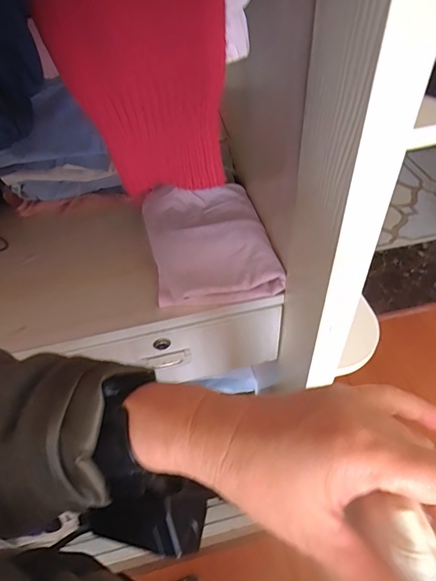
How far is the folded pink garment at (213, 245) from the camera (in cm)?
55.9
